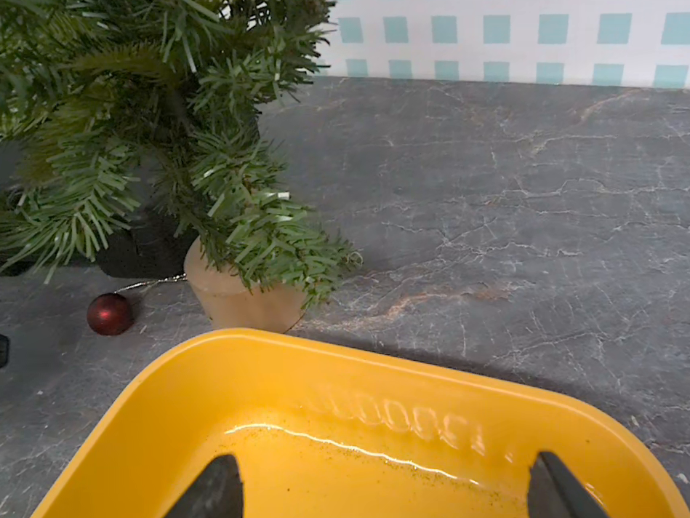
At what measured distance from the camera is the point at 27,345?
0.386 metres

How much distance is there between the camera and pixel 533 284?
32.4 centimetres

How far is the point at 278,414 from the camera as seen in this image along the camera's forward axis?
0.964 ft

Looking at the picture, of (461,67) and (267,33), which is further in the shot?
(461,67)

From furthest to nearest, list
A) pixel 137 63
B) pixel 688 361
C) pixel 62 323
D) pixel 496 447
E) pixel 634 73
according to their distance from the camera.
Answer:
pixel 634 73 > pixel 62 323 > pixel 688 361 > pixel 496 447 > pixel 137 63

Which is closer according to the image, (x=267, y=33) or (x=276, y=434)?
(x=267, y=33)

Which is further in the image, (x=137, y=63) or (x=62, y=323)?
(x=62, y=323)

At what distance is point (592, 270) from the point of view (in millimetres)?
322

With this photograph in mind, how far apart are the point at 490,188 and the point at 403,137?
0.116 metres

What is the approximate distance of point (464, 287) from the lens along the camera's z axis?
0.336 metres

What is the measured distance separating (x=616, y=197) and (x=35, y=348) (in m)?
0.447

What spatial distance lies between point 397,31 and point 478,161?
0.764ft

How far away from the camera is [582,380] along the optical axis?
0.273 m

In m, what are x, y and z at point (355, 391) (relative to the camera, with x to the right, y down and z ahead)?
(0.007, 0.061, 0.253)

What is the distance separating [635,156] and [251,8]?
35.2cm

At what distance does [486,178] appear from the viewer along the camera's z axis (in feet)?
1.341

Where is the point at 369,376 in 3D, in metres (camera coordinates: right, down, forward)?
(0.013, 0.052, 0.241)

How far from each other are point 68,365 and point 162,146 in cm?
19.0

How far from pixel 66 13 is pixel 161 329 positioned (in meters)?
0.243

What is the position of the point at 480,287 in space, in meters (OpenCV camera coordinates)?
(0.095, 0.018, 0.333)

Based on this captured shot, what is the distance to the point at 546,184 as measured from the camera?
38.7 centimetres

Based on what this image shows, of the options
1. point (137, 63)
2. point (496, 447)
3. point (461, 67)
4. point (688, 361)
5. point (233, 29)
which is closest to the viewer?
point (233, 29)

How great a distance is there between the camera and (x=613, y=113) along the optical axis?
0.433 metres
